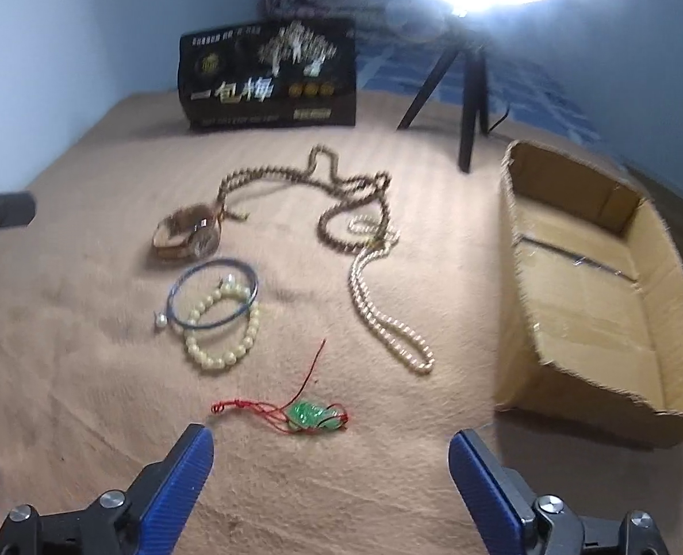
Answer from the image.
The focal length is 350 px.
measured depth of pixel (498, 310) (cm): 24.2
pixel (566, 457) vs pixel (375, 60) closest: pixel (566, 457)
pixel (62, 406) z-depth (cm): 18.4
Euclidean distance pixel (498, 310) to pixel (345, 161) (cm): 23.3
camera-to-pixel (245, 465) distance (cm): 16.9
Euclidean distance pixel (119, 254) to pixel (375, 60) (cm): 79.3
pixel (62, 406) → pixel (245, 465) length (cm): 15.1
pixel (345, 161) camera depth (cm): 38.0
